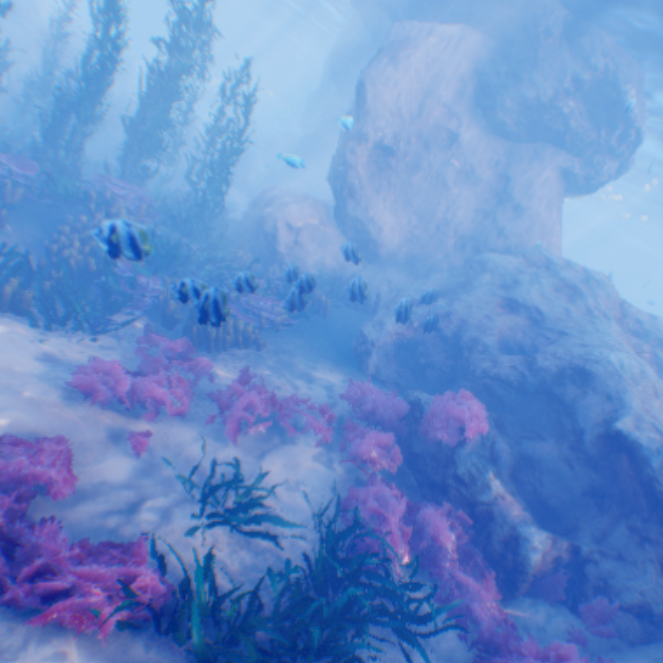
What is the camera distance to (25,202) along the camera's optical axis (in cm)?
1429

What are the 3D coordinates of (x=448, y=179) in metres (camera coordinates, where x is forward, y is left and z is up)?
(19.15, -4.14, 5.20)

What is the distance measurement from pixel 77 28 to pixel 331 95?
59.7 ft

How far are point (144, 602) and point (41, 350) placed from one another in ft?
19.3

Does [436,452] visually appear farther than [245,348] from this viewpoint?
No

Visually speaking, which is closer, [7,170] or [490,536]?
[490,536]

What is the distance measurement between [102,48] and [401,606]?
1400 cm

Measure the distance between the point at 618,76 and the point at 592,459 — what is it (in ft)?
48.6

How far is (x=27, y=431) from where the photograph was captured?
8.30 meters

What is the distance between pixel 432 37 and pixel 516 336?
11.4 metres

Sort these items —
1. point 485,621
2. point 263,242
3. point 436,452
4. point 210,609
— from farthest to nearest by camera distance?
point 263,242, point 436,452, point 485,621, point 210,609

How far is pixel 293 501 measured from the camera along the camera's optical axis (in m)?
8.99

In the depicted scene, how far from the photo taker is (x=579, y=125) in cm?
1902

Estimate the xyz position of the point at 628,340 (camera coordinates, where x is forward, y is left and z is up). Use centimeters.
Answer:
(1453, -826, -25)

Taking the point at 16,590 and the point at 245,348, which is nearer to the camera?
the point at 16,590

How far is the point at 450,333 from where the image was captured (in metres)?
14.1

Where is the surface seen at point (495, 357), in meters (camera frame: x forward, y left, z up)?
(12.60, -3.87, -0.63)

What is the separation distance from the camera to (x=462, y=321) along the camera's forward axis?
14190mm

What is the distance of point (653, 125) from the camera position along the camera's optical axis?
24341 millimetres

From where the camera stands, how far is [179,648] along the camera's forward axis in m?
6.00

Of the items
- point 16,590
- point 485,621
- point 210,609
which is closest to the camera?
point 16,590

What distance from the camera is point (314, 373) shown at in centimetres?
1259

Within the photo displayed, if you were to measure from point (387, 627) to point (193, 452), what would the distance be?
13.2 feet
